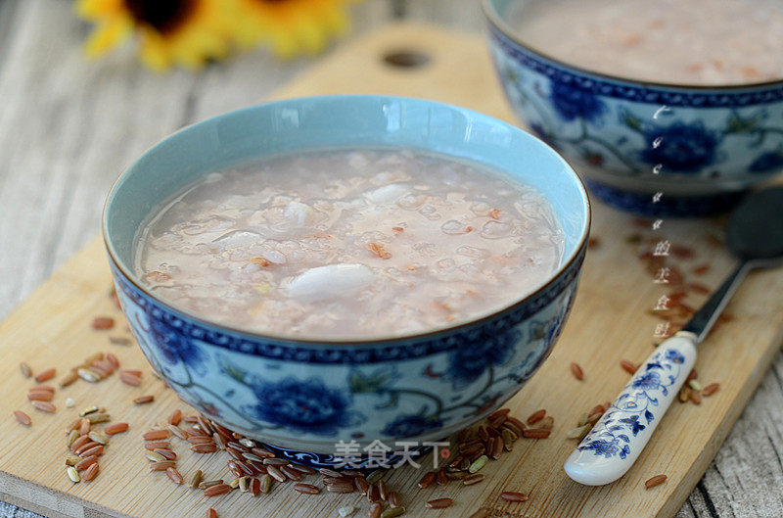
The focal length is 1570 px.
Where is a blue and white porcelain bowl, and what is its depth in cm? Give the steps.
Position in the image: (331, 370)
Opposite edges: (119, 292), (574, 292)
Size in pixels = 574 − 119 = 455 px
Actual size ≈ 10.9 cm
Depth = focal length × actual size / size in pixels = 1570 × 10.9 / 455 = 37.6 cm
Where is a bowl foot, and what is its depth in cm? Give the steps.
Position in the image: (665, 202)
Opposite edges: (590, 192), (733, 206)
Size in pixels = √((733 − 590)² + (206 − 192)²) = 144 px
Actual size ≈ 4.8 cm
Depth = focal length × actual size / size in pixels = 1570 × 4.8 / 144 = 52.3 cm
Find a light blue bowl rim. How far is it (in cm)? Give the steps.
Position in the image: (360, 341)
Opposite edges: (106, 235), (587, 223)
Size in pixels = √((587 − 106)² + (235 − 223)²) = 481 px
Actual size ≈ 11.6 cm
Depth = focal length × actual size / size in pixels = 1570 × 11.6 / 481 = 37.9 cm
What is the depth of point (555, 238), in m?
0.415
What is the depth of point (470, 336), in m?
0.361
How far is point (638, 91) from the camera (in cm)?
47.5
